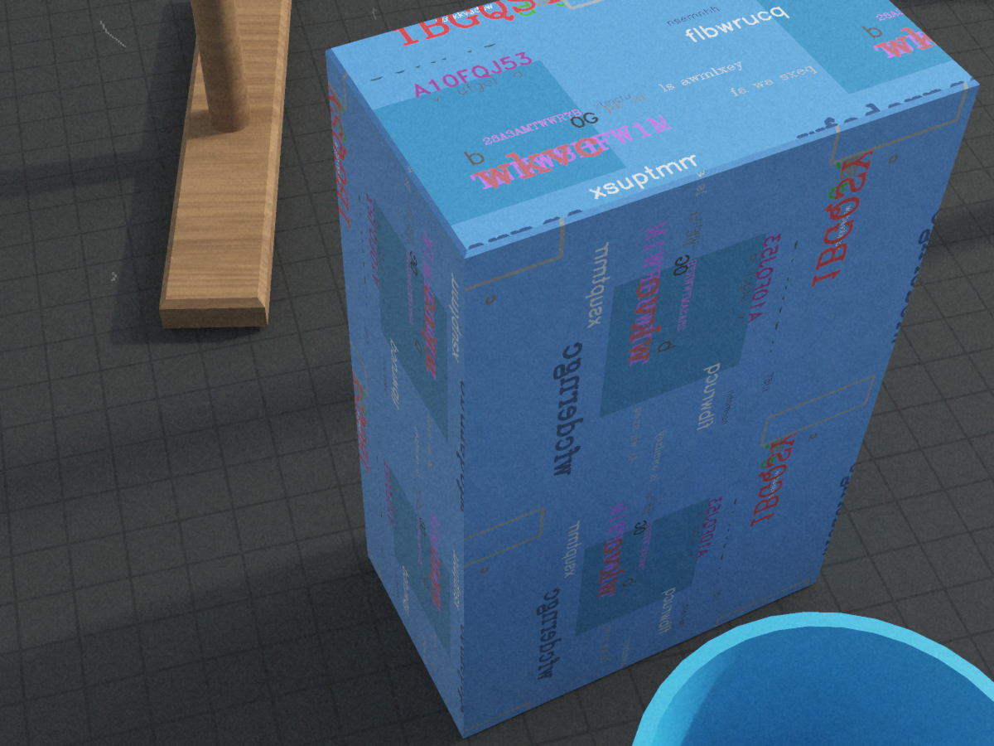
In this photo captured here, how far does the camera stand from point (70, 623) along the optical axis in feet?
1.231

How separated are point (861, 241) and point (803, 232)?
1.7cm

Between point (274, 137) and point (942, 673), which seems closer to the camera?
point (942, 673)

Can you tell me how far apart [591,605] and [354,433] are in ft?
0.344

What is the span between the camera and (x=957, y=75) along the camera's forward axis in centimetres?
26.4

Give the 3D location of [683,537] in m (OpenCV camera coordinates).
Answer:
(0.041, 0.036, 0.335)

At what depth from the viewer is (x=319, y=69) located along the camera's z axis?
1.697 feet

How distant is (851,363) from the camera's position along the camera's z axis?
313 millimetres

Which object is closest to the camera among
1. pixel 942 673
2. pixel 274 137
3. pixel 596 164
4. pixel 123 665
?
pixel 596 164

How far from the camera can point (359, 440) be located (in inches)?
13.79

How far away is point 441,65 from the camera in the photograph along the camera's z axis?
263mm

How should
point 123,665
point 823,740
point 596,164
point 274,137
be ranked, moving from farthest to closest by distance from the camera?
1. point 274,137
2. point 123,665
3. point 823,740
4. point 596,164

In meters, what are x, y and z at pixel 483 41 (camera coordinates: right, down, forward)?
(-0.002, -0.059, 0.268)

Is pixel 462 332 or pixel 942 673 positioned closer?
pixel 462 332

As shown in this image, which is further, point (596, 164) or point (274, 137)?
point (274, 137)

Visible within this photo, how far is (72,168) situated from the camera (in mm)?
483

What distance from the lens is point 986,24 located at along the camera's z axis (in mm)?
540

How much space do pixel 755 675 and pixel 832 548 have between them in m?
0.120

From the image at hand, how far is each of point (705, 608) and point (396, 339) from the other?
122 millimetres

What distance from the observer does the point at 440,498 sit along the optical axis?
29.9 centimetres

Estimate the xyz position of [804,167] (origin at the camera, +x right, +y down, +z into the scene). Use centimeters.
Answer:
(5.2, -3.5, 25.8)

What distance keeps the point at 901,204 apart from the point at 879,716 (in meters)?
0.097

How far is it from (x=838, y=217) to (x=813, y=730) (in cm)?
10.1
